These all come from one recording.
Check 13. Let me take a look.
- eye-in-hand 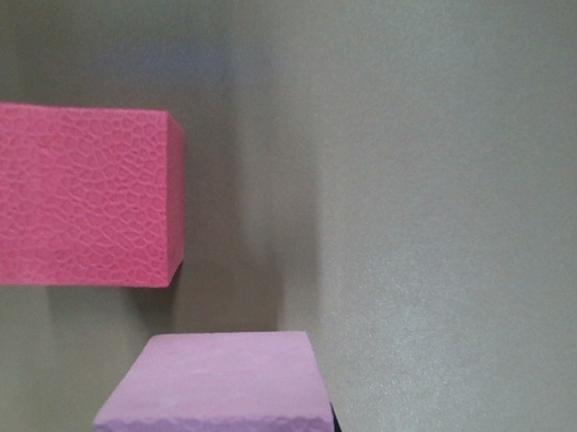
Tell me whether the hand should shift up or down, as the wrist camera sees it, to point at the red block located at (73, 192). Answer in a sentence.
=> In image space, the end effector points at the red block located at (73, 192) after moving up.
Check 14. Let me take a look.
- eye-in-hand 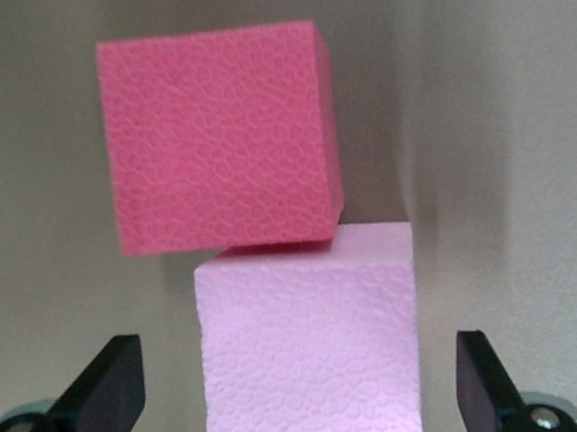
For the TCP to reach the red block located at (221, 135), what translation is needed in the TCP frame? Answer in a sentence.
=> To land the fingertips on the red block located at (221, 135), translate the gripper 2.0 cm to the left, 6.4 cm up and 1.0 cm back.
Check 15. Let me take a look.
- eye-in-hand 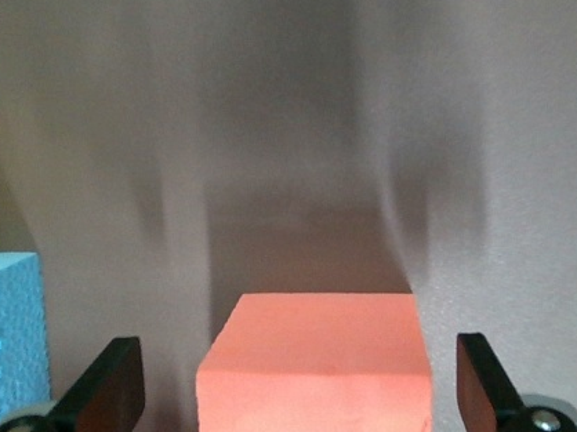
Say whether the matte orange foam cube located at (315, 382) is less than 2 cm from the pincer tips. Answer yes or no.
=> No
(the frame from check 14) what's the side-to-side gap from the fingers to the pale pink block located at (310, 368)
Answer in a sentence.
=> The side-to-side move that centers the gripper on the pale pink block located at (310, 368) is 0.4 cm to the right.
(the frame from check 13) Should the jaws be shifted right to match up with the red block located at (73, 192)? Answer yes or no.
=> No
